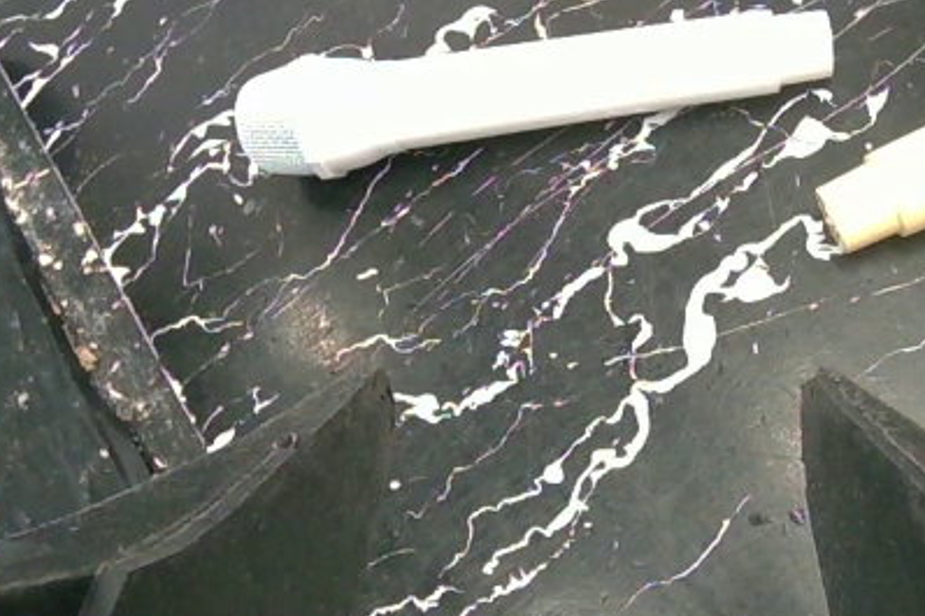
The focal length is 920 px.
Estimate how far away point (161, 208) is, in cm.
40.4
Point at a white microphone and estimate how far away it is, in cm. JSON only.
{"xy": [324, 115], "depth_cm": 35.0}
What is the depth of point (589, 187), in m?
0.359
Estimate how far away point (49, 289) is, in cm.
40.8
